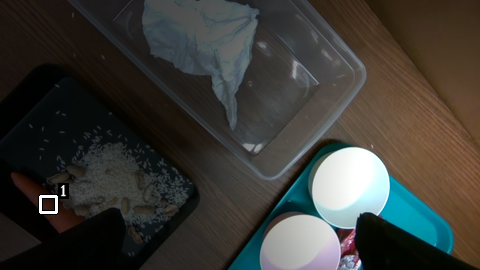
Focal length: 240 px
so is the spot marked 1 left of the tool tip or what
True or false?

true

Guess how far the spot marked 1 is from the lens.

Around 32.7 cm.

